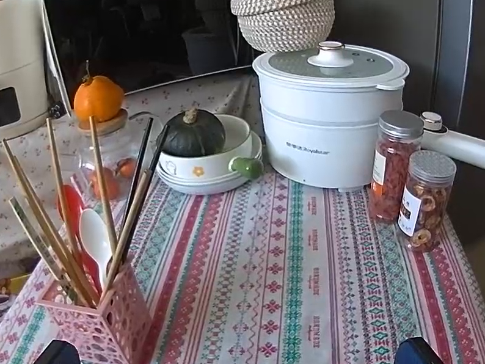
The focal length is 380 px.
Would sliding the white cooker seen at [327, 95] leftward in the image start closing the horizontal gap to the squash seen at [194, 134]?
Answer:
Yes
Which way should I push the squash seen at [194, 134] to get it closer to the white cooker seen at [327, 95]: right or left, from the camera's view?
Answer:
Right
